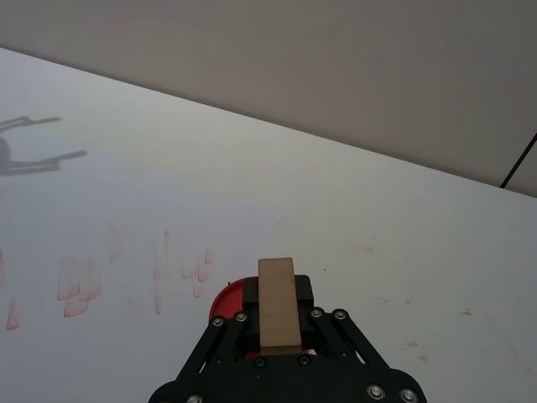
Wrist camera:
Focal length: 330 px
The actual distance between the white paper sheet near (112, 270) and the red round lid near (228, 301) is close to 8.6 centimeters.
